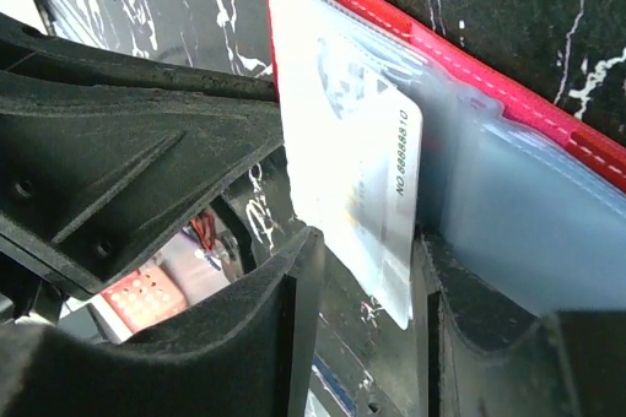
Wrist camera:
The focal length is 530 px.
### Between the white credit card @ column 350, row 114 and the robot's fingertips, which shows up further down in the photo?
the robot's fingertips

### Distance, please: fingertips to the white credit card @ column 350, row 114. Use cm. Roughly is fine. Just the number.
4

